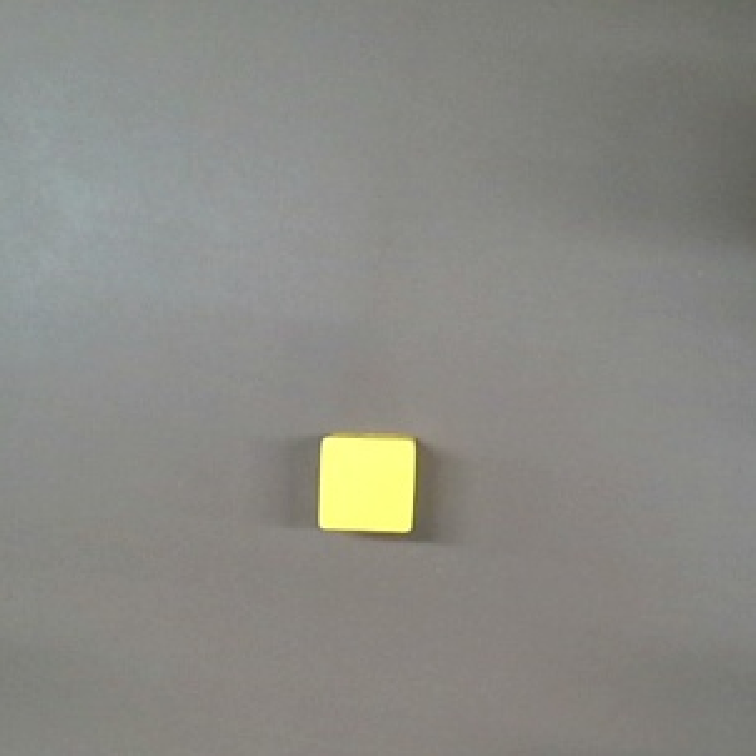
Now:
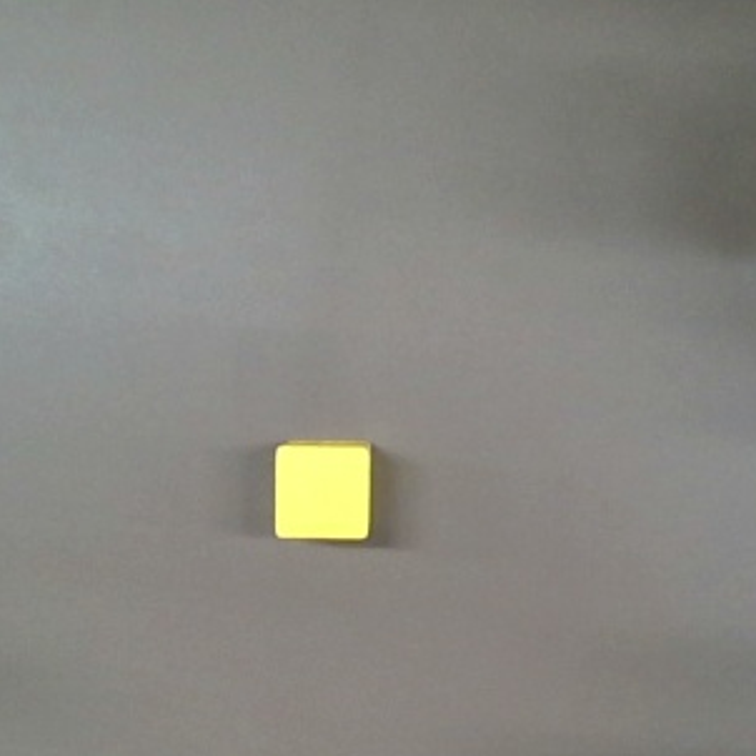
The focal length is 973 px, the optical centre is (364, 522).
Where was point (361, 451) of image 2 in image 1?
[406, 444]
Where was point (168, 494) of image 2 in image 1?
[211, 483]
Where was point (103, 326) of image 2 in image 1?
[150, 315]
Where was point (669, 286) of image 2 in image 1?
[720, 284]
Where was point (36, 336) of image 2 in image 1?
[83, 323]
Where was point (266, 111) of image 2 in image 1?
[318, 102]
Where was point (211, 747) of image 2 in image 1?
[248, 737]
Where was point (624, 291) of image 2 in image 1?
[674, 288]
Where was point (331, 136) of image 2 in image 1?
[383, 128]
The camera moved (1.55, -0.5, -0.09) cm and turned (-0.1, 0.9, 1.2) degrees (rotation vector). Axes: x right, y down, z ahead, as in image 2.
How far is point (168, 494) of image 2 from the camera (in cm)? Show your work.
Match in image 1: (211, 483)
Lens distortion: small
Without the rotation = (211, 483) rotated by (0.1, -0.9, -1.2) degrees = (194, 485)
Parallax in x = 194 - 168 = 26 px
Pixels from centre = 194 - 364 = -170 px
Depth = (focal length * move right - pixels from centre * move ahead) / parallax = (973 * 1.55 - (-170) * (-0.09)) / 26 = (1508.15 - 15.3) / 26 = 1492.85 / 26 = 57.4 cm
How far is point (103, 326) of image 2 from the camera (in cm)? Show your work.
Match in image 1: (150, 315)
Lens distortion: small
Without the rotation = (150, 315) rotated by (0.1, -0.9, -1.2) degrees = (130, 317)
Parallax in x = 130 - 103 = 27 px
Pixels from centre = 130 - 364 = -234 px
Depth = (focal length * move right - pixels from centre * move ahead) / parallax = (973 * 1.55 - (-234) * (-0.09)) / 27 = (1508.15 - 21.06) / 27 = 1487.09 / 27 = 55.1 cm
